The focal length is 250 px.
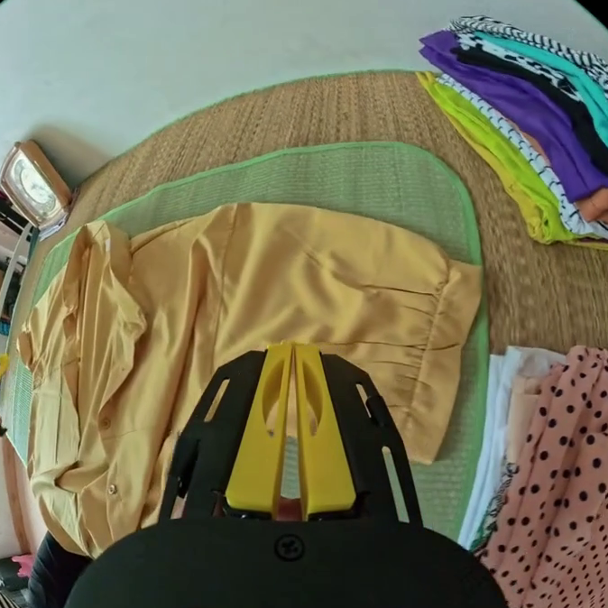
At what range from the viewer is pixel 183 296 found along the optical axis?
0.29 m

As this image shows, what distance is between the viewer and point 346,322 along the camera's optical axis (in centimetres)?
22.2

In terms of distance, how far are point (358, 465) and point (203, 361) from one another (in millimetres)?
225

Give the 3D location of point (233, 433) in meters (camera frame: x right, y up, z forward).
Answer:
(-0.022, -0.039, 0.068)

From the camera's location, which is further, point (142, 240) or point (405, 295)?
point (142, 240)

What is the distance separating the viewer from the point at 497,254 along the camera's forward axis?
0.22 metres

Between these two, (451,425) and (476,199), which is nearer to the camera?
(451,425)

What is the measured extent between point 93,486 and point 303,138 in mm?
580

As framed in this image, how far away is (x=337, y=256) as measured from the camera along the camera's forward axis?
0.25 m

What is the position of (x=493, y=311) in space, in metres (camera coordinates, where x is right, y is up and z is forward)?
(0.176, 0.001, 0.199)

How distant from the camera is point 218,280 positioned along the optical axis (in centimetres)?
27.7

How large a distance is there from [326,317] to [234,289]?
10.6 cm

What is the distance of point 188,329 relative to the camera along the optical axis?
0.26 m

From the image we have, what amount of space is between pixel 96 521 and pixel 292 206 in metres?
0.50

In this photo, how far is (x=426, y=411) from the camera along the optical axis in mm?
179

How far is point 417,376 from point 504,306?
11.4 centimetres

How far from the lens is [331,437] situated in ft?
0.23

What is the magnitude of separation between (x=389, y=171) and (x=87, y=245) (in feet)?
1.82

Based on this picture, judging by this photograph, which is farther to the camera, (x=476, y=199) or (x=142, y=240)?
(x=142, y=240)

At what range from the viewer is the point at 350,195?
28.1 centimetres

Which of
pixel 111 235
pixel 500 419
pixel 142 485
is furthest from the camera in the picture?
pixel 111 235

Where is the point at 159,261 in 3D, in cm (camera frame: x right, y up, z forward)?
(-20.4, 6.8, 32.7)

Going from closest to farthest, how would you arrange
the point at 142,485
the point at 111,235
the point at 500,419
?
the point at 500,419, the point at 142,485, the point at 111,235
